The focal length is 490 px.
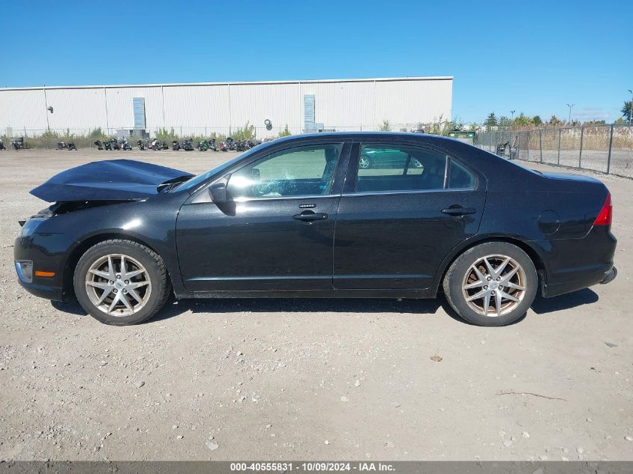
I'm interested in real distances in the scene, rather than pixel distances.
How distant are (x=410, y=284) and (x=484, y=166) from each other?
1.17 metres

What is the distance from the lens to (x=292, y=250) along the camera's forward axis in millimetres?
4047

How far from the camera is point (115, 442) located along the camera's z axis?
2.72 meters

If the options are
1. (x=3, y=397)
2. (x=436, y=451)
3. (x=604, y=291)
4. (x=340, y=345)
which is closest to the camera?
(x=436, y=451)

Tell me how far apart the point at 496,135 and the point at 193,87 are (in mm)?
33891

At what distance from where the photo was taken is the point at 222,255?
160 inches

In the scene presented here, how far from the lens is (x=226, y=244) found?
405 centimetres

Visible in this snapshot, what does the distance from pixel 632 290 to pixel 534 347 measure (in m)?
2.05

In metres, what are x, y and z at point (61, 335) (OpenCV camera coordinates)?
(-2.10, 0.81, 4.06)

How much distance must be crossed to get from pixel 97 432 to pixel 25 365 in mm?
1163

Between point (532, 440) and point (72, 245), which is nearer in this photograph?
point (532, 440)

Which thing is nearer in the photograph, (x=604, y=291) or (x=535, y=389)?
(x=535, y=389)

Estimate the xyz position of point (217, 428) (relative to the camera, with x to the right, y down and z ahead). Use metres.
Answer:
(-0.57, 1.11, 2.84)

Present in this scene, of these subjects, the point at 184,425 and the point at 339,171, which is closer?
the point at 184,425

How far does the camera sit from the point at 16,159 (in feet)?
105

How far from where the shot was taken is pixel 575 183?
4197 millimetres

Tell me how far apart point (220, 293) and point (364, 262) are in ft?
4.11

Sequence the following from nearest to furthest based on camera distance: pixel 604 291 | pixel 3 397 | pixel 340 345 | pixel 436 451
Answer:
pixel 436 451 < pixel 3 397 < pixel 340 345 < pixel 604 291

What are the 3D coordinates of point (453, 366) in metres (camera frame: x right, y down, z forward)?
(0.98, 0.93, 3.53)

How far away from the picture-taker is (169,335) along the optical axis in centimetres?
405

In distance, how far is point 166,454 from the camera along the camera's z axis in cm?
263

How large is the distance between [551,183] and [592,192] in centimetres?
36

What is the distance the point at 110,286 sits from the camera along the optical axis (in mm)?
4139
